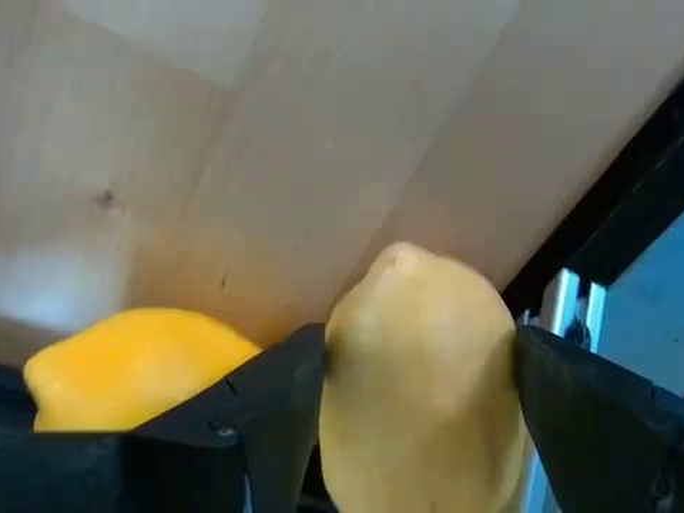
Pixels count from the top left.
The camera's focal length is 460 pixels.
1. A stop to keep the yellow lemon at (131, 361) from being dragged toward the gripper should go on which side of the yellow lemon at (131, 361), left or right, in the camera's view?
Right
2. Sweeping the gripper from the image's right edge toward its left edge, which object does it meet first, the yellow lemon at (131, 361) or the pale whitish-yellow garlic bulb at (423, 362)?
The pale whitish-yellow garlic bulb
